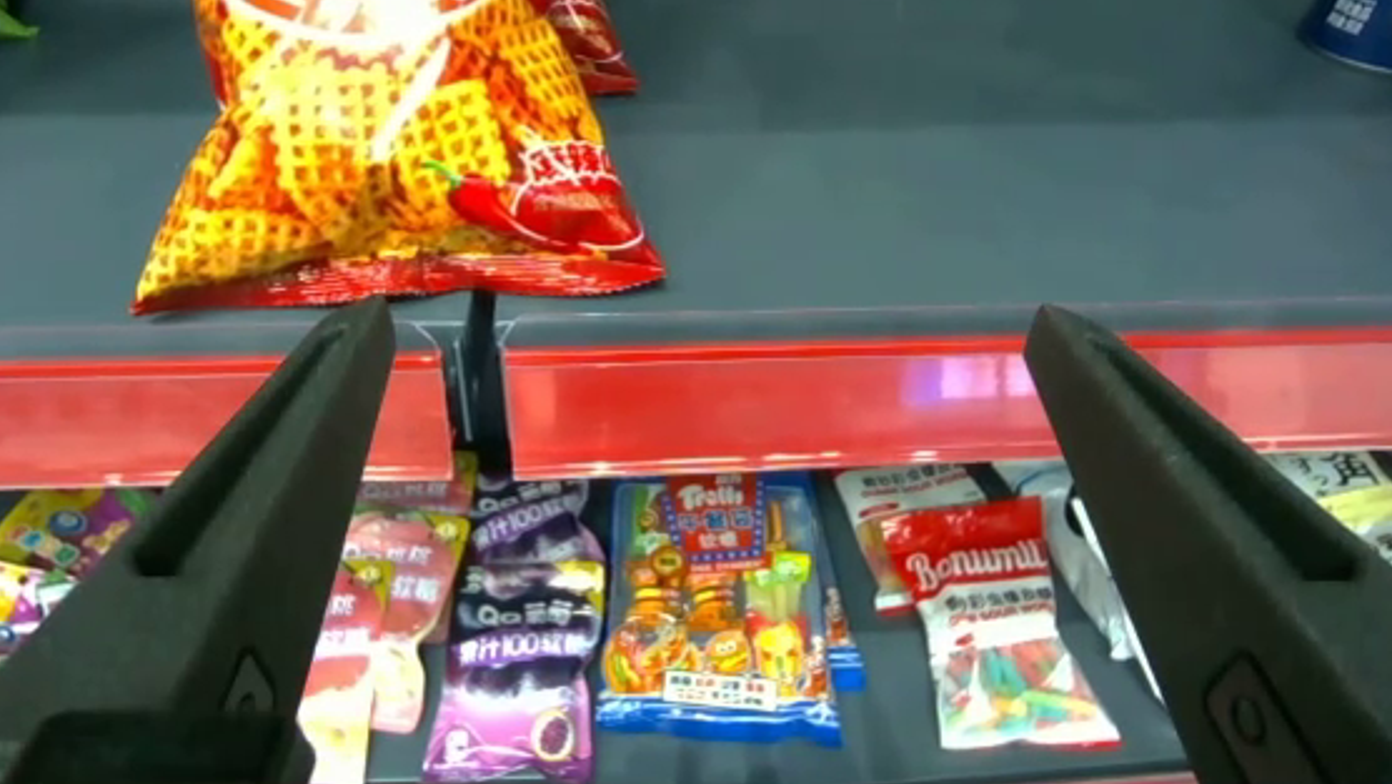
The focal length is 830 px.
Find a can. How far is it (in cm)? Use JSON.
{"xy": [1383, 16], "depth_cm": 31.6}
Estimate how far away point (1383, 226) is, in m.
0.252
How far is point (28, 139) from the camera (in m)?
0.283
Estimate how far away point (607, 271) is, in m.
0.221
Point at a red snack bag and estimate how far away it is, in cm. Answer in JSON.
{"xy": [1015, 697], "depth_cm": 48.8}
